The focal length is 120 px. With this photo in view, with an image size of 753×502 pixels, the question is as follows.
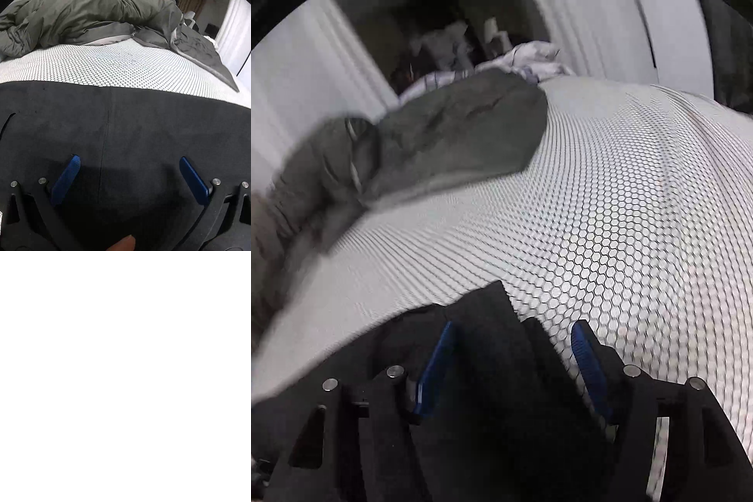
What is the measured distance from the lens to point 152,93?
22.5cm

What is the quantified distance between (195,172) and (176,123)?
11.6 centimetres

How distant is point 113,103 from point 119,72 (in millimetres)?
145

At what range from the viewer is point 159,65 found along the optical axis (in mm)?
373

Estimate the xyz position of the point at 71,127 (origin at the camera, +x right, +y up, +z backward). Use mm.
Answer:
(-75, -3, -155)

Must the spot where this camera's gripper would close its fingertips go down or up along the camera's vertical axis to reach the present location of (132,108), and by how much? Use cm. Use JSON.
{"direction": "up", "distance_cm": 5.8}

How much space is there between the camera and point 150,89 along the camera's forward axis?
0.767 feet

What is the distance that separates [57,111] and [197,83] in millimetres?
422

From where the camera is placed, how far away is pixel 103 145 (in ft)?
0.48

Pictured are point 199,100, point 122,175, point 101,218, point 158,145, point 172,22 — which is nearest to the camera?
point 101,218

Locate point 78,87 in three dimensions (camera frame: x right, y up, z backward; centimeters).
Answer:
(-9.0, 7.1, -20.8)

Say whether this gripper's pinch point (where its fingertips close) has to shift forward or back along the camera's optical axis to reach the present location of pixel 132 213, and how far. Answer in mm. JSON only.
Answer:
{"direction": "back", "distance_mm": 36}

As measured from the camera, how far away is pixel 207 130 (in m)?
0.19

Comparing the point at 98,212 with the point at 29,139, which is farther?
the point at 29,139

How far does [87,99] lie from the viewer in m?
0.19

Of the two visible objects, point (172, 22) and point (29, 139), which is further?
point (172, 22)

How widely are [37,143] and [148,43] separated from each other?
57.5 cm

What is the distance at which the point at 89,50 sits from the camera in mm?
371

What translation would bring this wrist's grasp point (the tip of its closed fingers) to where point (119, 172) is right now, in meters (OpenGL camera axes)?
(-0.011, -0.022, 0.007)

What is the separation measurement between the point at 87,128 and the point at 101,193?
0.09 meters

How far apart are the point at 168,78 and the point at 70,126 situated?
0.967 ft

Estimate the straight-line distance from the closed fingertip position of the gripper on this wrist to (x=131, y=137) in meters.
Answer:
0.03

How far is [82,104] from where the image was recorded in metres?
0.18

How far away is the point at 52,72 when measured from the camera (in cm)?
25.8

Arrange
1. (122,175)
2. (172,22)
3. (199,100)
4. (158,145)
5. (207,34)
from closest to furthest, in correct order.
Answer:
(122,175)
(158,145)
(199,100)
(172,22)
(207,34)

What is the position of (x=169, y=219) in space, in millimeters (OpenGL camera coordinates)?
(45, -99, -90)

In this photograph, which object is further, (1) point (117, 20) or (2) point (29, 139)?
(1) point (117, 20)
